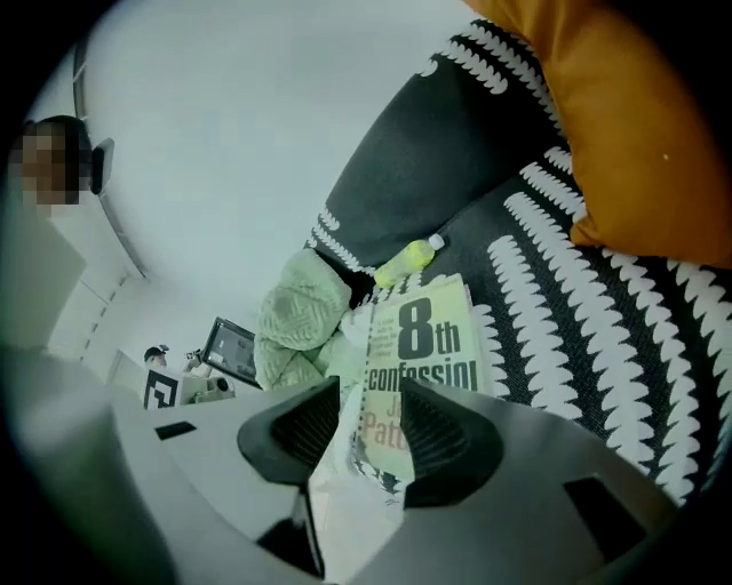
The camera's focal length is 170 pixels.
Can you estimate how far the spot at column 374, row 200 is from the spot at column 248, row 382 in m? about 1.521 meters
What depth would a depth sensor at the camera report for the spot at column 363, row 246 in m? about 0.527 meters
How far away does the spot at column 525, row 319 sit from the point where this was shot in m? about 0.155 meters
